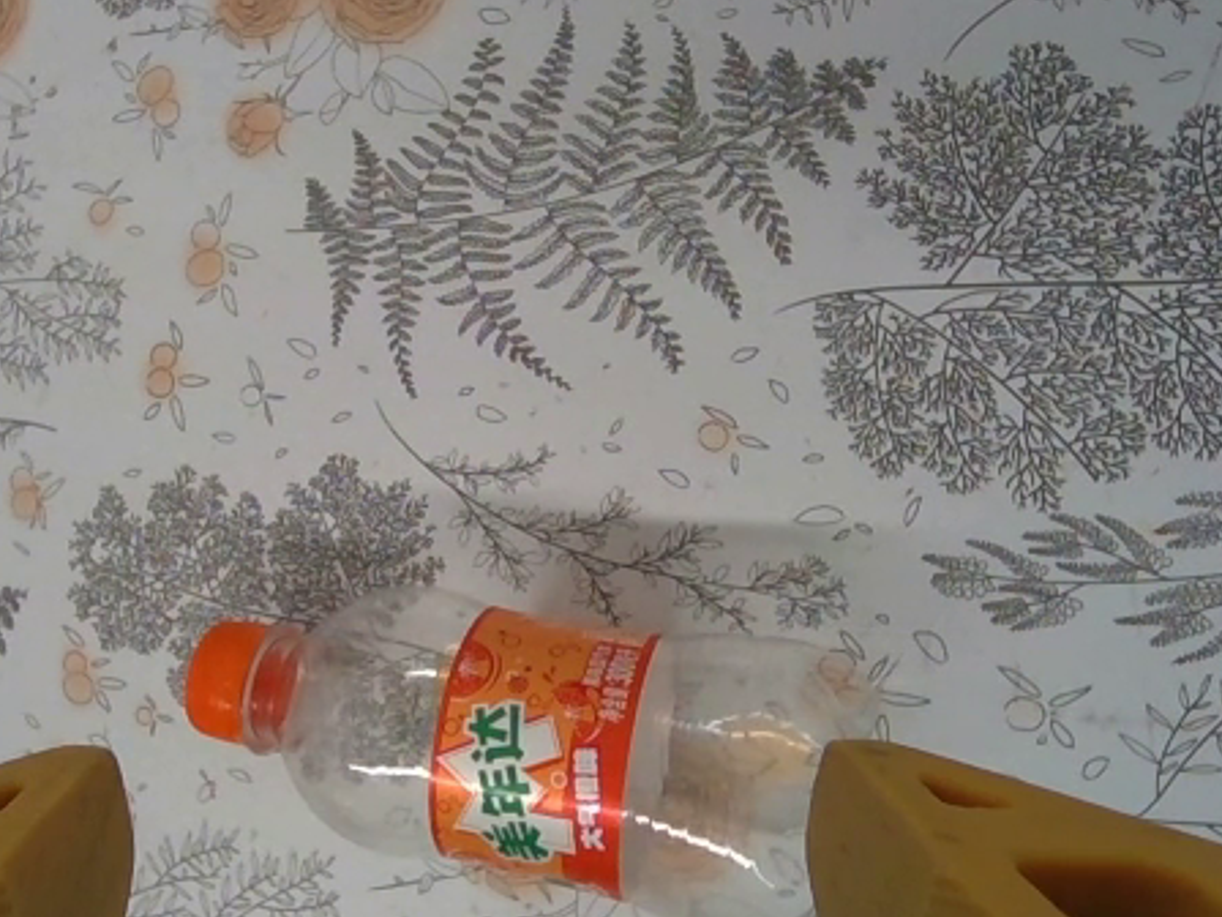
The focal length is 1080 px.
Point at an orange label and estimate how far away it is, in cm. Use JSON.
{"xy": [530, 757], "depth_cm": 21.9}
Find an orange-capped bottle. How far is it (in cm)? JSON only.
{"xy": [628, 765], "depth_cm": 21.3}
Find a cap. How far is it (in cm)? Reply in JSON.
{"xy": [222, 667], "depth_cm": 26.2}
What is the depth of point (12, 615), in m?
0.336
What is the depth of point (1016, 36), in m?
0.252
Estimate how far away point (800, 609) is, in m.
0.260
